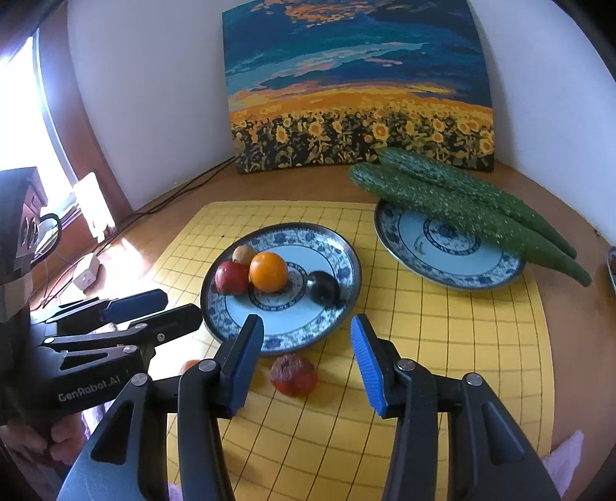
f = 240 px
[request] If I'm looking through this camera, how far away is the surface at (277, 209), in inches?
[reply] 12.2 in.
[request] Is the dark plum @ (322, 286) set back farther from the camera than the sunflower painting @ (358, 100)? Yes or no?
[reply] No.
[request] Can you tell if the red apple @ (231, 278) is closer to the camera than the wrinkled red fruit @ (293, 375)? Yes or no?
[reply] No.
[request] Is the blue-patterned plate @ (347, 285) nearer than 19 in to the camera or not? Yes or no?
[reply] Yes.
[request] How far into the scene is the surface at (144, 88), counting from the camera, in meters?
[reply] 0.310 m.
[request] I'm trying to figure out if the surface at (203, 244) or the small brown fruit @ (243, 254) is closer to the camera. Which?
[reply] The small brown fruit @ (243, 254).
